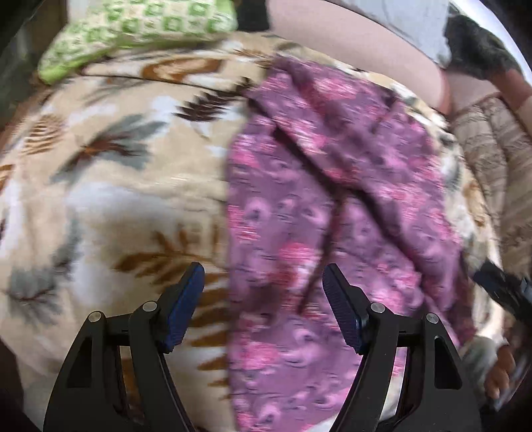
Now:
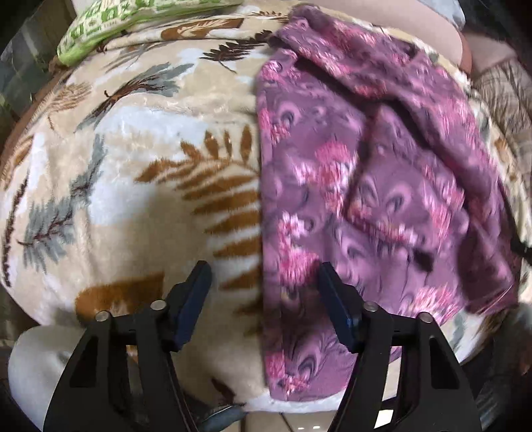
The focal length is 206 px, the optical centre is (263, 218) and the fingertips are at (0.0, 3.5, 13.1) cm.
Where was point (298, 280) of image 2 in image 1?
[258, 366]
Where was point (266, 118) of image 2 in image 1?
[234, 215]
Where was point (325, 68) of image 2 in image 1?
[297, 144]
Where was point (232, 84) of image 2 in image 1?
[205, 157]
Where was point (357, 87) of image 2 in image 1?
[328, 171]
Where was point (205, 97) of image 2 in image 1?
[175, 177]
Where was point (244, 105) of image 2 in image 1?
[214, 191]
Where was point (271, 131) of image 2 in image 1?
[238, 231]
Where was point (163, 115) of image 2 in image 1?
[134, 197]
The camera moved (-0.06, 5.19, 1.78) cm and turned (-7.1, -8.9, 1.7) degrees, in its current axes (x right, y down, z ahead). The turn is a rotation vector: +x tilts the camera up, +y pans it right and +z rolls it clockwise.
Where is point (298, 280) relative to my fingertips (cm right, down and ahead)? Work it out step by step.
Same point in image 1: (258, 366)
Lens distortion: too large to triangulate
Estimated depth ≈ 10.6 cm
Right of the camera ≈ 1.9 cm
Down from the camera ≈ 3.4 cm
From the fingertips = (right, down, depth) − fingertips = (1.9, 3.4, 10.6) − (0.0, 3.5, 13.1) = (1.9, -0.1, -2.5) cm
Between the fingers? yes
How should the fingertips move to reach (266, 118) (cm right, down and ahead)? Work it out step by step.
Same point in image 1: (234, 215)
Lens distortion: too large to triangulate
Estimated depth ≈ 13.9 cm
Right of the camera ≈ 0.2 cm
Down from the camera ≈ -7.3 cm
From the fingertips = (right, down, depth) − fingertips = (0.2, -7.3, 13.9) − (0.0, 3.5, 13.1) = (0.2, -10.8, 0.8) cm
Between the fingers? no
